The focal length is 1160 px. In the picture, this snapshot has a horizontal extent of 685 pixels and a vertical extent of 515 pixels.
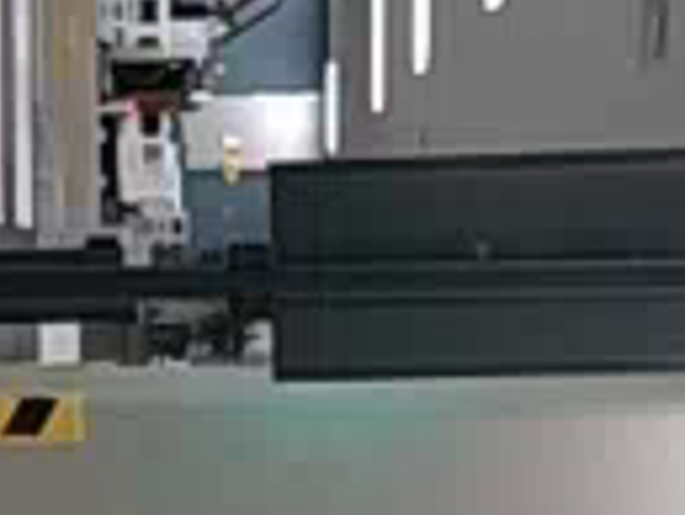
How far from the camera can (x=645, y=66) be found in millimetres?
4805

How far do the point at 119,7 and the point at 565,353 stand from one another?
7589 millimetres

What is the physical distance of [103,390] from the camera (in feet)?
8.752

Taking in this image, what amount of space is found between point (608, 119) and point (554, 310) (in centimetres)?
356.7

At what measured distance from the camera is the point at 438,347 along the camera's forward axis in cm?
183.8

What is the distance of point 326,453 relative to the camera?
8.125ft

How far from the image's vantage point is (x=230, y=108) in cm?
961.7

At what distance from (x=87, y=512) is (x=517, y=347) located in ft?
3.495

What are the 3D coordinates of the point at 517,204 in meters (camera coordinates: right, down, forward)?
(0.252, -0.077, 1.819)

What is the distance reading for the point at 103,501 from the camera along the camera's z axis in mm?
2418

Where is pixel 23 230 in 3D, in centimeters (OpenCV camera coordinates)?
(-180.8, -15.4, 635.1)

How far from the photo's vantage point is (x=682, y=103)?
14.563ft

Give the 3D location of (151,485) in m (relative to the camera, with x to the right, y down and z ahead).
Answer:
(-0.414, 0.492, 2.431)

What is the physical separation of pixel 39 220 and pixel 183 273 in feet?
18.445

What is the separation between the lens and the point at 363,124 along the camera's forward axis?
949.6 centimetres

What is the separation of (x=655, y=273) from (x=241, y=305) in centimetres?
59.4

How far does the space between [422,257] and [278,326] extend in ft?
0.780

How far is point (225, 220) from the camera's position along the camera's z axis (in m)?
9.611
